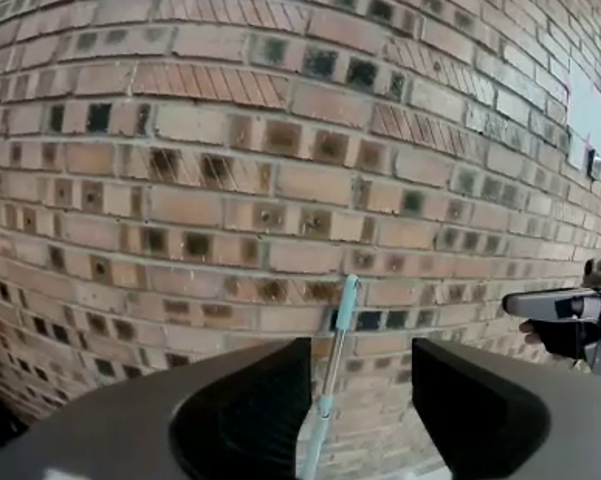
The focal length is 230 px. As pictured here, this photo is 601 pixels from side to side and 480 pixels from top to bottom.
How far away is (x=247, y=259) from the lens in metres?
0.379

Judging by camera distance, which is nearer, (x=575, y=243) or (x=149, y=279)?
(x=149, y=279)

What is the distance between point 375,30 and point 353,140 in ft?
0.624

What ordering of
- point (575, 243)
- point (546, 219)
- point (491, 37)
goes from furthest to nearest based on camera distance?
point (575, 243) > point (546, 219) > point (491, 37)

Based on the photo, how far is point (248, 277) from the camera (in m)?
0.388

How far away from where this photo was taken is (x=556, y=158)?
0.344 metres

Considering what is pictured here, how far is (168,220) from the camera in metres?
0.355

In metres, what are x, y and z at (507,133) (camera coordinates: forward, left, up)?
(0.329, -0.411, 0.223)

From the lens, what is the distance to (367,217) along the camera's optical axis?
14.52 inches

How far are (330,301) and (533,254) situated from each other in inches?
21.94

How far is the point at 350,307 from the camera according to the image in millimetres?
391

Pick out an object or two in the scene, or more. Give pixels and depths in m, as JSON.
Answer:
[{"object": "mop handle", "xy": [346, 305], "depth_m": 0.391}]

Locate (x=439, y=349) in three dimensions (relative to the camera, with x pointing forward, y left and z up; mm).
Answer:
(71, -49, -42)

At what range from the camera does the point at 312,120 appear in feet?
1.056

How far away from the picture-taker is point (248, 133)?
32.5 centimetres

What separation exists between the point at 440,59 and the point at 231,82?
347 mm

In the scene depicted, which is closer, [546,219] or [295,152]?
[295,152]

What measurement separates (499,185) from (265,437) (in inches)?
21.42
